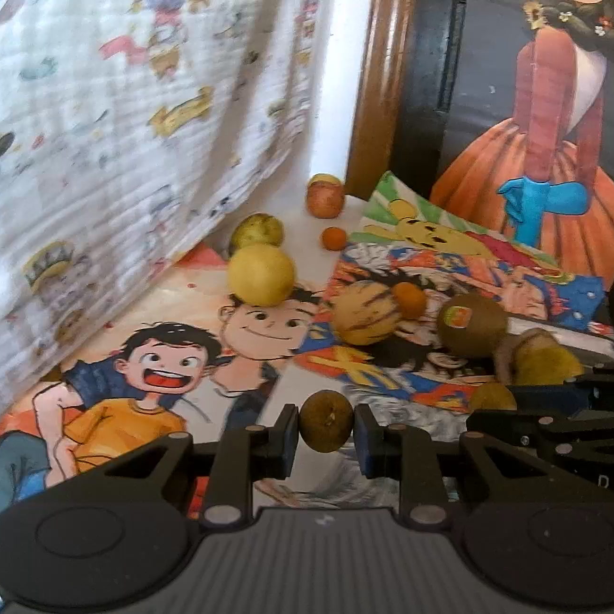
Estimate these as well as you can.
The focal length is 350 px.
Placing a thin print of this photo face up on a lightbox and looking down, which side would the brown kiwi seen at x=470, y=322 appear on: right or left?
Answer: right
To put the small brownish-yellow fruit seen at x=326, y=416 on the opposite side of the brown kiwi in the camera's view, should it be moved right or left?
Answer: right
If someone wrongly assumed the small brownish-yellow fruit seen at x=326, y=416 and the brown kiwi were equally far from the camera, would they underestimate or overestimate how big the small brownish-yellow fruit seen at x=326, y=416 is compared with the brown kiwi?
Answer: overestimate
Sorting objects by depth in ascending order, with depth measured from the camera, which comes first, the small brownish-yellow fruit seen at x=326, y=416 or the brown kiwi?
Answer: the small brownish-yellow fruit
